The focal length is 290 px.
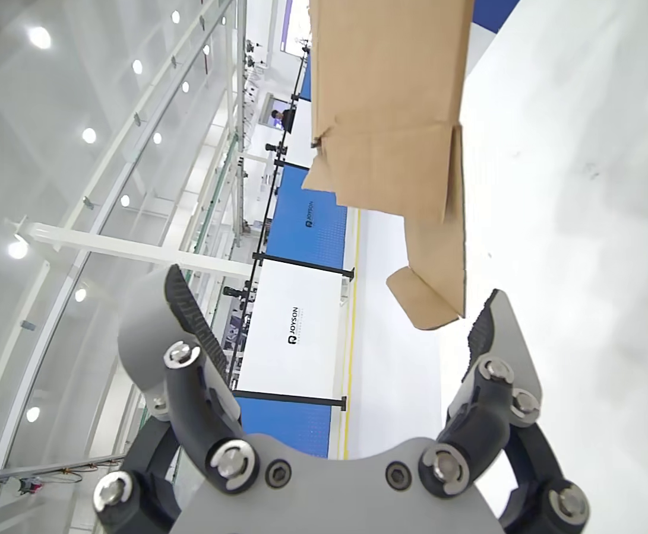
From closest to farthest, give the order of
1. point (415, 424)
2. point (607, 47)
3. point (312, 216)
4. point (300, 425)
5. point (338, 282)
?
point (607, 47) → point (415, 424) → point (300, 425) → point (338, 282) → point (312, 216)

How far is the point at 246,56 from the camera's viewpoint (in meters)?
7.59

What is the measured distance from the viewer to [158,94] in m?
5.22

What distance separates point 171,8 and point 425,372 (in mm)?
9177

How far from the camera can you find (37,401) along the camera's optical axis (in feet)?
12.08

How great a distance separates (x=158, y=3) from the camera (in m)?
6.03

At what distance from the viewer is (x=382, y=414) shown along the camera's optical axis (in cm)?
192.3

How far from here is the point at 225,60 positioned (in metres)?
7.59

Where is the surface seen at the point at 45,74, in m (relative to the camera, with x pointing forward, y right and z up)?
(3.974, -4.072, 2.820)

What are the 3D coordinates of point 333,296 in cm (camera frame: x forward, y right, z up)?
(314.2, 10.7, -32.6)

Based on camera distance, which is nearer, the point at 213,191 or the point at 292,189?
the point at 292,189

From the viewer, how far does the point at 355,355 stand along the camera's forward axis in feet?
8.73

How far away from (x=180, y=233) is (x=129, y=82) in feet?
10.15

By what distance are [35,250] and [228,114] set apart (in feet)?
19.93

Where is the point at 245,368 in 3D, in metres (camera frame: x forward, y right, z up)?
(2.659, -0.738, -0.958)

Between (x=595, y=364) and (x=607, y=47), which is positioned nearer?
(x=595, y=364)

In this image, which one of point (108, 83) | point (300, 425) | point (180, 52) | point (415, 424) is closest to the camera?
point (415, 424)

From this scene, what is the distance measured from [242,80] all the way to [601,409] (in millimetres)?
9406

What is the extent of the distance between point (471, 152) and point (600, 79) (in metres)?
0.23

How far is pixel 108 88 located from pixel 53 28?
3.907 ft

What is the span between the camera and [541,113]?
38.2 cm

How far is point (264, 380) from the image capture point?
2640 mm

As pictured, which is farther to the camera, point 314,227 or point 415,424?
point 314,227
